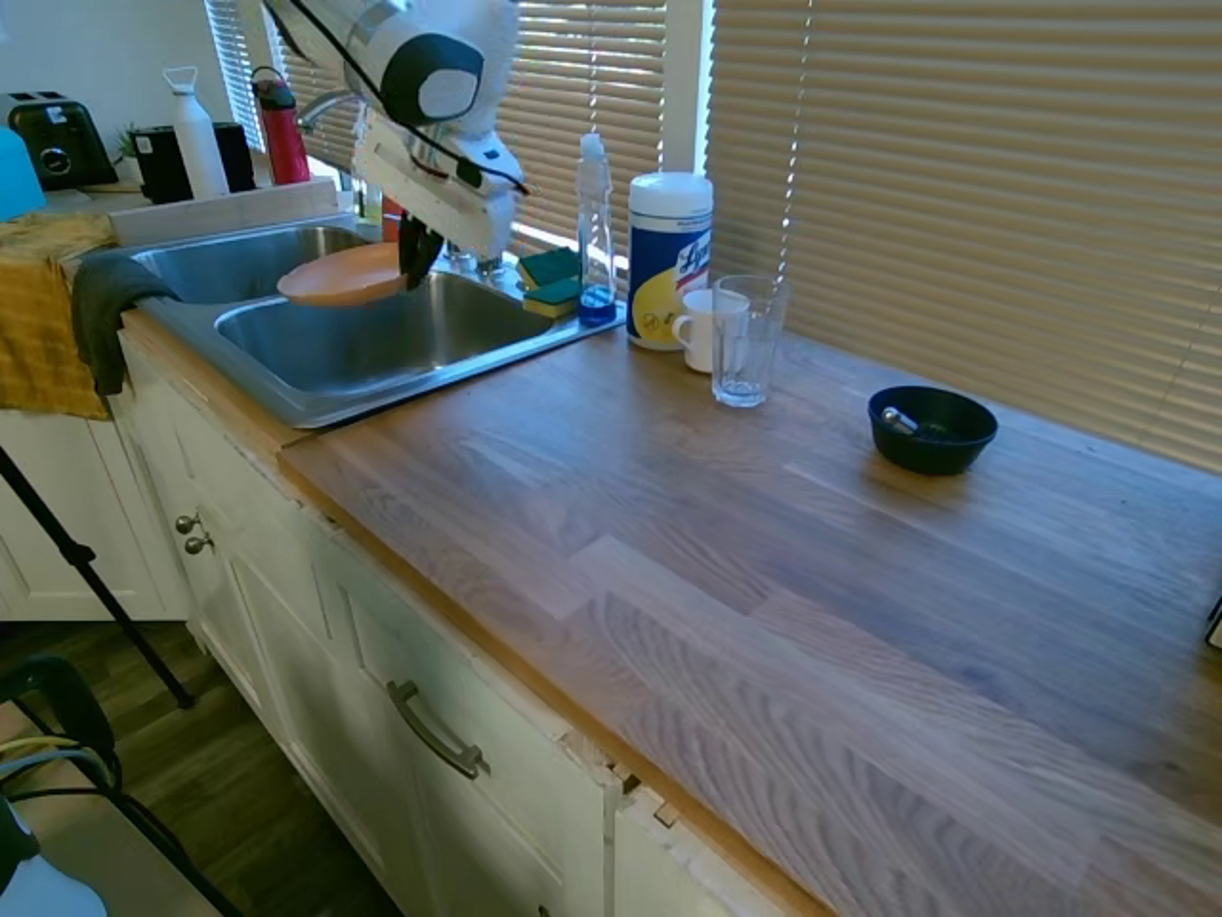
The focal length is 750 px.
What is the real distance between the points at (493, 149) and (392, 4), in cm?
16.9
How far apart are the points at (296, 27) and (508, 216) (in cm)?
24.7
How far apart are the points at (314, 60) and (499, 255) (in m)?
0.244
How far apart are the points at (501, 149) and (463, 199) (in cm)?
6.5
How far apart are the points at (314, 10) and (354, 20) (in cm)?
4.3
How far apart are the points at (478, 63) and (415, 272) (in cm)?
27.5
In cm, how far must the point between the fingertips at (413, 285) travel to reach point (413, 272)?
2.8
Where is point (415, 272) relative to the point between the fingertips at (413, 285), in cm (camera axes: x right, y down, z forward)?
0.9, -0.9, -2.7
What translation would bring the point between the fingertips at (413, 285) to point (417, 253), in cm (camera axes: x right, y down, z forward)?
1.5, -2.8, -4.2
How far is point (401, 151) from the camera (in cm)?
80.0
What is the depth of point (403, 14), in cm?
62.4
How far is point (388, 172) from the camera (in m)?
0.822
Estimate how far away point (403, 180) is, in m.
0.817
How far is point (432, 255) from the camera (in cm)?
86.8
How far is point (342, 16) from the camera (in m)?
0.629
